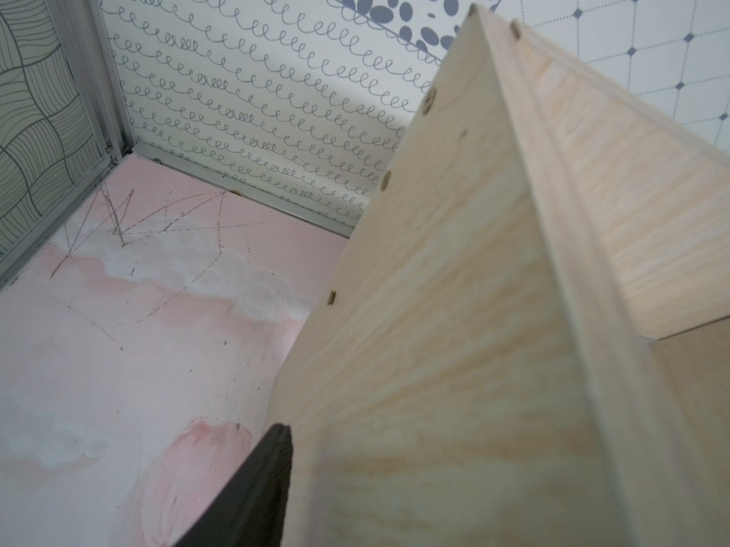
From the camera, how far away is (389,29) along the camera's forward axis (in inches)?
11.91

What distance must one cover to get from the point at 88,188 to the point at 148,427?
0.933 feet

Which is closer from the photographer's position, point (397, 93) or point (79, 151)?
point (397, 93)

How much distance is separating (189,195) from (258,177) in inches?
3.92

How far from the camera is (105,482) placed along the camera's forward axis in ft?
0.89

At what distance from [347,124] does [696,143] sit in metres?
0.35

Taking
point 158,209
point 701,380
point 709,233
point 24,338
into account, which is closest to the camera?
point 709,233

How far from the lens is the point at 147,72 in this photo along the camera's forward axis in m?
0.38

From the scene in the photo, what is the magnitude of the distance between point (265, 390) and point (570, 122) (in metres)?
0.35

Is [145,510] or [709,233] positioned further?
[145,510]

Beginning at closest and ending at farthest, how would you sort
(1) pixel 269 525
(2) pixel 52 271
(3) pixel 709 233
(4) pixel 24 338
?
(1) pixel 269 525, (3) pixel 709 233, (4) pixel 24 338, (2) pixel 52 271

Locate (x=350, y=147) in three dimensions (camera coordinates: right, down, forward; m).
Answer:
(-0.019, -0.157, 0.407)

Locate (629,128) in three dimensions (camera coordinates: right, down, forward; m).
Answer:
(0.078, -0.040, 0.088)

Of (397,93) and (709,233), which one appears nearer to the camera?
(709,233)

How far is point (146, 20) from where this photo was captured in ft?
1.10

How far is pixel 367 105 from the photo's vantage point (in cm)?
36.3

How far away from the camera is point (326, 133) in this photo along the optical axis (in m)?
0.40

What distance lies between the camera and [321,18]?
308mm

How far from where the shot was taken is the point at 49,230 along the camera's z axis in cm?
35.2

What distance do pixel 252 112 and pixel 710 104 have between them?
1.637 feet

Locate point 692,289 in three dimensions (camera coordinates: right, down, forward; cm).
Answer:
(15.3, 0.7, 13.9)

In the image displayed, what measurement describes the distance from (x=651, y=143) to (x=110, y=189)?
1.671ft

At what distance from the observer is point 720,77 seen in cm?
27.7
